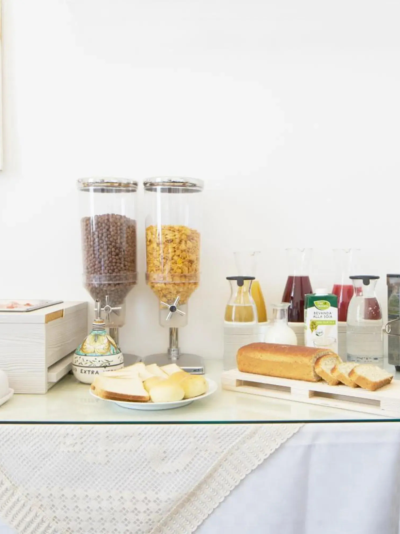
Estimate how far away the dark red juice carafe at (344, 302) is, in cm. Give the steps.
Opposite edges: (342, 284), (345, 321)
True size ≈ 9.9 cm
Apparent size = √((345 - 342)² + (321 - 284)²) = 37 px
Focal length ≈ 510 px
Distance = focal length × true size / apparent size = 510 × 9.9 / 37 = 136.5 cm
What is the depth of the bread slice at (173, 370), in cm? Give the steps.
Opposite edges: (160, 367), (184, 372)
True size ≈ 5.3 cm
Apparent size = √((184 - 160)² + (372 - 367)²) = 25 px
Distance = focal length × true size / apparent size = 510 × 5.3 / 25 = 108.1 cm
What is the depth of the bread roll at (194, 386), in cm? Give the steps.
Opposite edges: (180, 386), (208, 386)
True size ≈ 5.5 cm
Apparent size = 208 - 180 = 28 px
Distance = focal length × true size / apparent size = 510 × 5.5 / 28 = 100.2 cm
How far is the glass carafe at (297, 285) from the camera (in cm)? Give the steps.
Opposite edges: (302, 248), (294, 322)
True size ≈ 20.0 cm
Apparent size = √((302 - 294)² + (322 - 248)²) = 74 px
Distance = focal length × true size / apparent size = 510 × 20.0 / 74 = 137.8 cm
